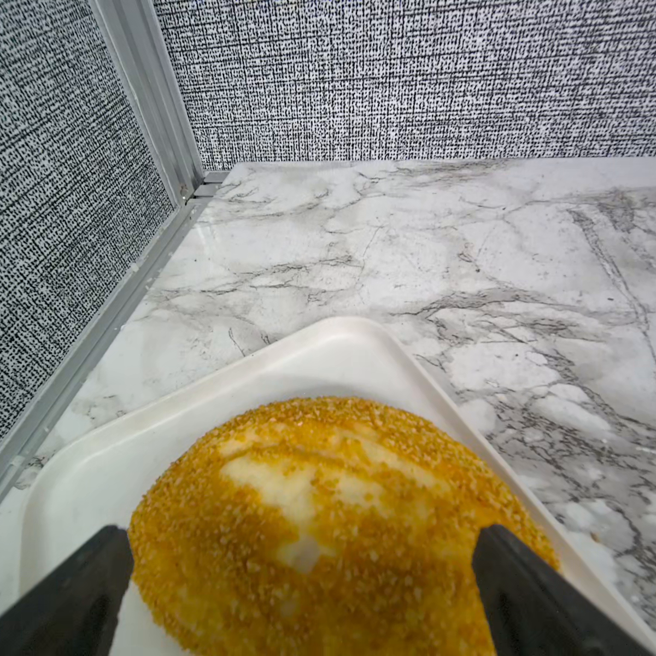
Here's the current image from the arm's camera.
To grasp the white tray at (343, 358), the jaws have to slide right.
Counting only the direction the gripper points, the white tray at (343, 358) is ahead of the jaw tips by 13.6cm.
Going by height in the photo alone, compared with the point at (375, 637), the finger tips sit higher.
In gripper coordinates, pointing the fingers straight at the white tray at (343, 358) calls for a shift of 3.1cm to the right and 2.8cm down.
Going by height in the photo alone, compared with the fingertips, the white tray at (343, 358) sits higher.
